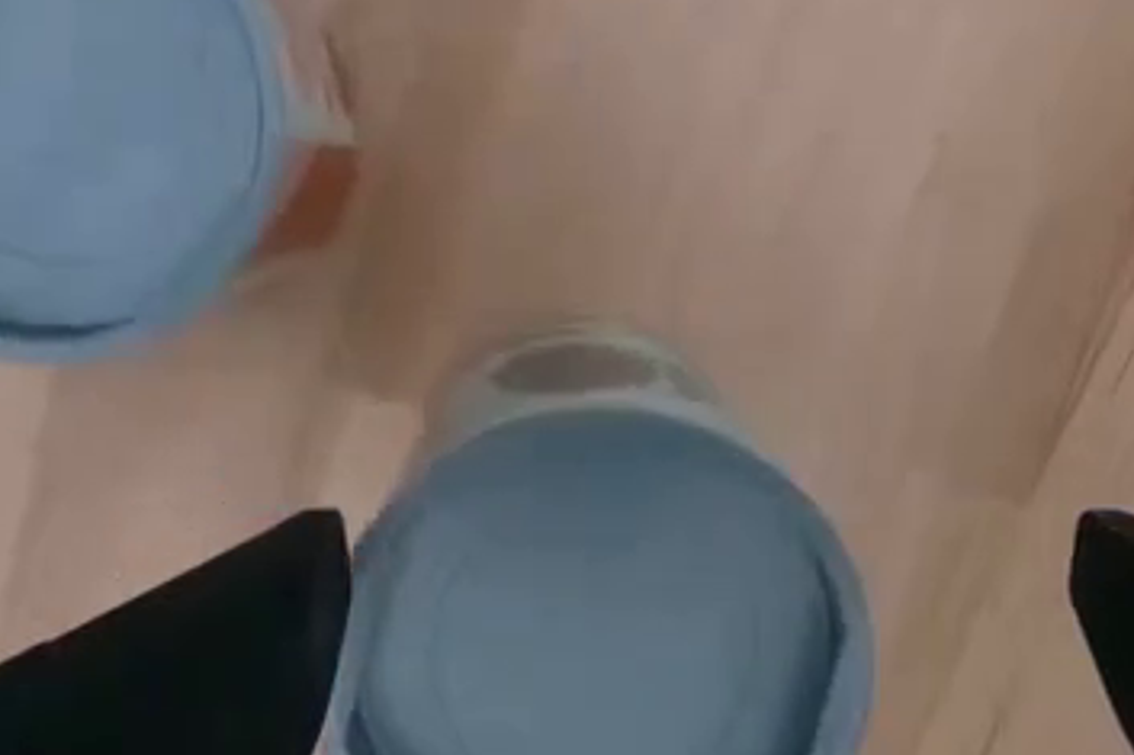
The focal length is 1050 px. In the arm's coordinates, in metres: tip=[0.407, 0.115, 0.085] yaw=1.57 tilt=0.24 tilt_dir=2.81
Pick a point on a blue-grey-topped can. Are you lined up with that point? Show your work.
Blue-grey-topped can: at (589, 653)
Going straight down, the gripper lands at: (712, 514)
Error right in the image ≈ -0.015 m
Error up in the image ≈ -0.018 m
Image right, in the arm's axes = (cos(yaw), sin(yaw)) = (cos(1.57), sin(1.57)) = (0.001, 1.000)
Image up, in the arm's axes = (-sin(yaw), cos(yaw)) = (-1.000, 0.001)
Move = error right × image right + error up × image up = -0.015 × (0.001, 1.000) + (-0.018) × (-1.000, 0.001) = (0.018, -0.015) m
New position = tip + move = (0.407, 0.115) + (0.018, -0.015) = (0.425, 0.100) m
Length of the move = √(0.018² + (-0.015)²) = 0.023 m
Lined up (within 0.02 m)? 0.023 ≥ 0.02, so no
